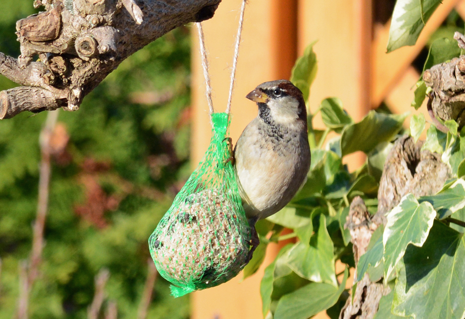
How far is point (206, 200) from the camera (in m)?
4.020
